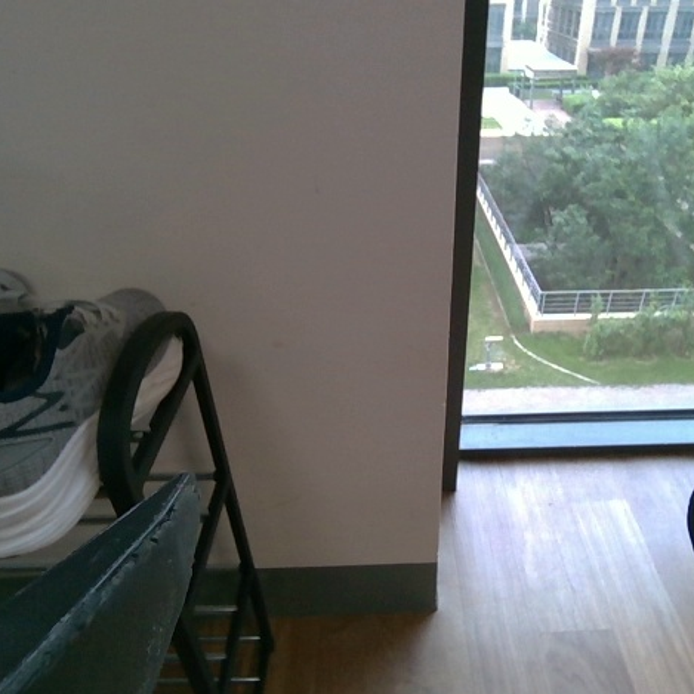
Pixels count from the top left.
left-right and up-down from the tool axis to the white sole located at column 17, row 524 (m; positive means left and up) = (+0.231, -0.184)
